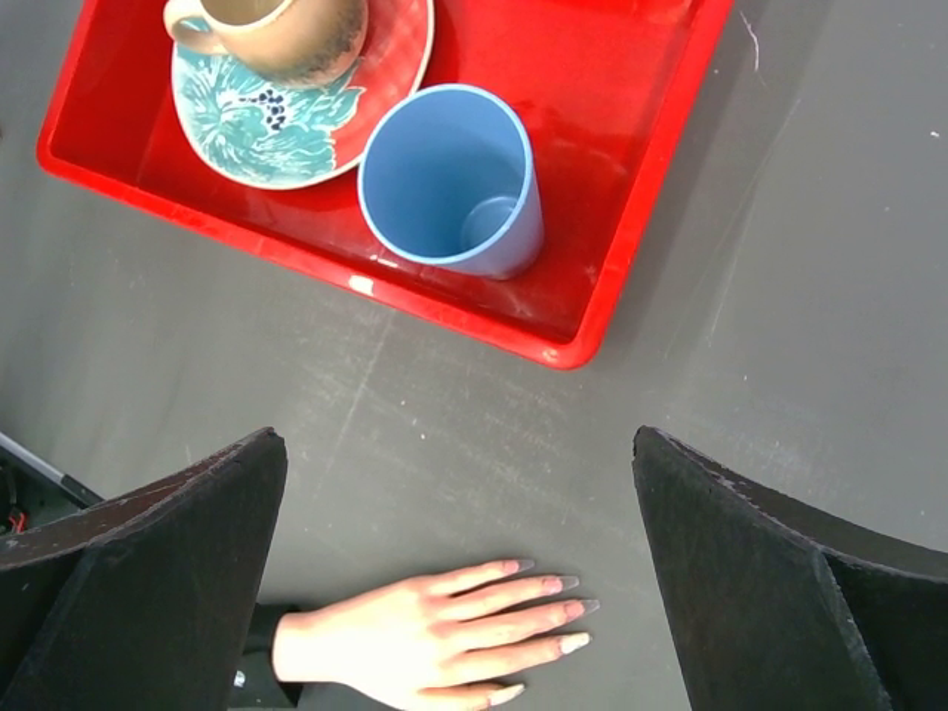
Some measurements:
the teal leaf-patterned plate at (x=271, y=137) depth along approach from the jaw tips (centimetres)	33
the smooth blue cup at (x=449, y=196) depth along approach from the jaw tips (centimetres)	23
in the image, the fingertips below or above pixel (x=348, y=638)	above
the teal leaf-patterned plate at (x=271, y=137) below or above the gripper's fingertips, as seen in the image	above
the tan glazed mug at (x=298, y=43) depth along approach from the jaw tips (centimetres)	30
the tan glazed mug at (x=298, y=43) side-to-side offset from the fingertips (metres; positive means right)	-0.10
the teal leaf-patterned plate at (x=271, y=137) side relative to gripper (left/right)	left
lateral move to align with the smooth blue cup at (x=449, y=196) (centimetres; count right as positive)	-1
